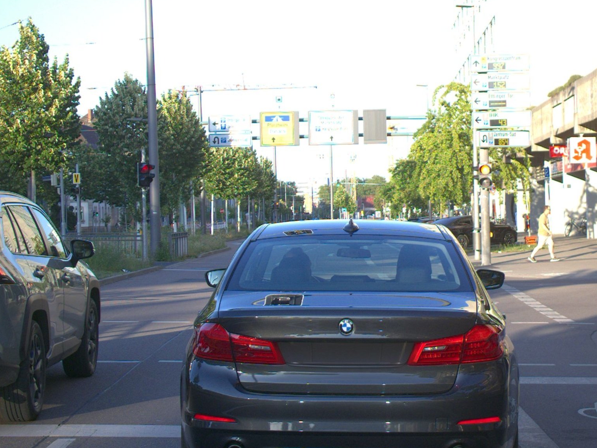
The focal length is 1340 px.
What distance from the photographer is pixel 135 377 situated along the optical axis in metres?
12.4

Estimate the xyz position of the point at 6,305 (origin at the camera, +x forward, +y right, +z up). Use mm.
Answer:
(8943, -1938, -539)

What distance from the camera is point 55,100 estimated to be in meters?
33.9

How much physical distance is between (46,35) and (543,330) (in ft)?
69.0

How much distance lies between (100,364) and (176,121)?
4045 cm

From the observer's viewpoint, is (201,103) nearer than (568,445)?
No

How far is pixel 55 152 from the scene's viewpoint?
113 ft

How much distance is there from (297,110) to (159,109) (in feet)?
79.7

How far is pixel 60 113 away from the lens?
33.7 meters

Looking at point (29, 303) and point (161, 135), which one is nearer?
point (29, 303)

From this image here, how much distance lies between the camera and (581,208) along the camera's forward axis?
6903 centimetres

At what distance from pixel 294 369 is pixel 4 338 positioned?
3.01m

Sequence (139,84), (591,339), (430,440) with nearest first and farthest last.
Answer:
(430,440) → (591,339) → (139,84)

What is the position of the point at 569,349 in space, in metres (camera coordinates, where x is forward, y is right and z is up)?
(15.02, 3.04, -1.39)

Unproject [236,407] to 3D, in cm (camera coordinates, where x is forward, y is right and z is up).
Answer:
(651, -30, -88)

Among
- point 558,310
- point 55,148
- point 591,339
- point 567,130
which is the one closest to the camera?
point 591,339

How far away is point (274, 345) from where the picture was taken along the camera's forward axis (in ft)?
21.4

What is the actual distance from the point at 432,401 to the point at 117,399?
488cm

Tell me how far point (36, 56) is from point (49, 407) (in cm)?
2485

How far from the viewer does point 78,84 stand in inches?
1359

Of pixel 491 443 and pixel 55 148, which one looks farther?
pixel 55 148

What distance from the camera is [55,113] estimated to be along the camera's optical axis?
3378 centimetres

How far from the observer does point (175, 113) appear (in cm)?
5284
